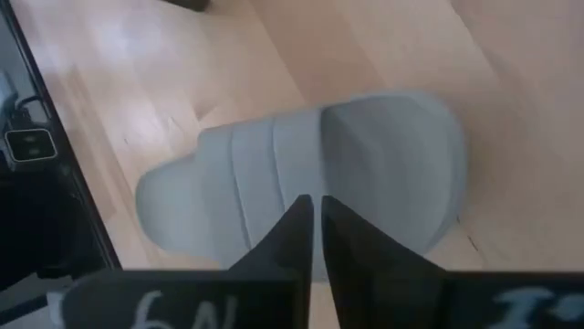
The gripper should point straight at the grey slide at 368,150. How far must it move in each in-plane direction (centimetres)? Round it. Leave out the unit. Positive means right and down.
3, -1
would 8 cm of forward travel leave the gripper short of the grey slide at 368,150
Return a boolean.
False
